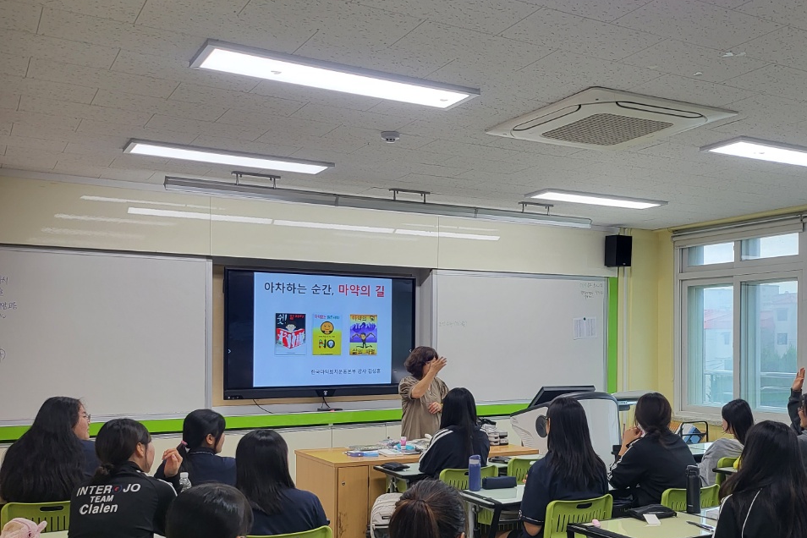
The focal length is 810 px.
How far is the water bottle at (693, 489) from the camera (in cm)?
388.3
